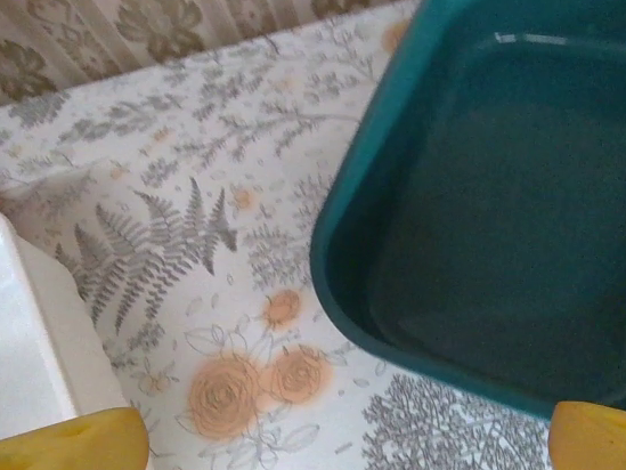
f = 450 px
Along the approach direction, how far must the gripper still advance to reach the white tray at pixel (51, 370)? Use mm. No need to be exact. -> 82 mm forward.
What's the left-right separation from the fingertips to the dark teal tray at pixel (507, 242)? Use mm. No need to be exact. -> I'd say 87 mm to the right.
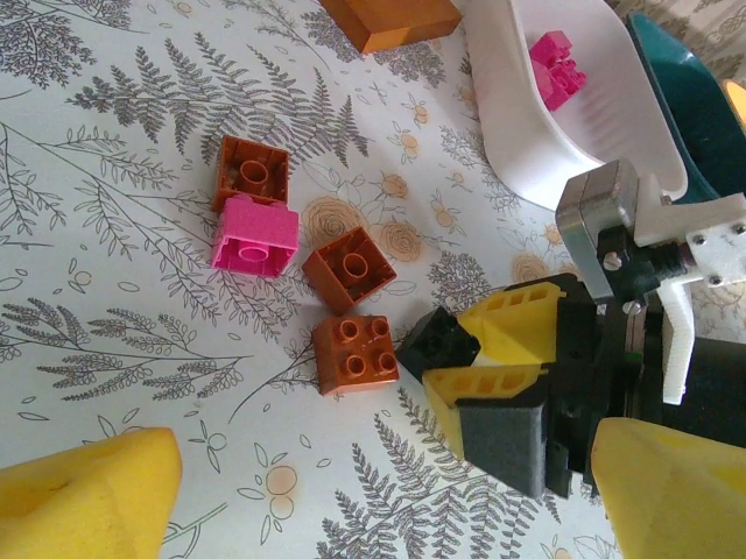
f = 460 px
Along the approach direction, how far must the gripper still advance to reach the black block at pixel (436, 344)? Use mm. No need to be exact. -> 125 mm forward.
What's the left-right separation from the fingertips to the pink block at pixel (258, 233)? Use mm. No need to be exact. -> I'd say 52 mm to the left.
